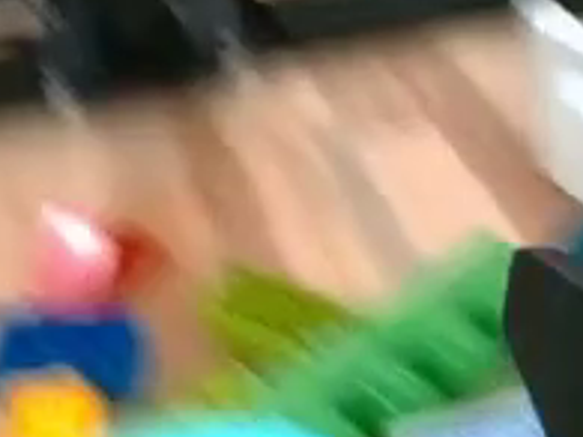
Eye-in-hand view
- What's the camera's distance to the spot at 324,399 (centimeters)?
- It's roughly 34.4 cm from the lens.
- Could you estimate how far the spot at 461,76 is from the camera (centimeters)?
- Depth: 57.2 cm.
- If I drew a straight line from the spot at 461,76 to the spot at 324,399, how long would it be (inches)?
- Just about 11.0 in.
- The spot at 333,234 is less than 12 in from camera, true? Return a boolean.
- False
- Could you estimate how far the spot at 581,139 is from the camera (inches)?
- 17.6 in or so.
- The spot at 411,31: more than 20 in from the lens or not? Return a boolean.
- True
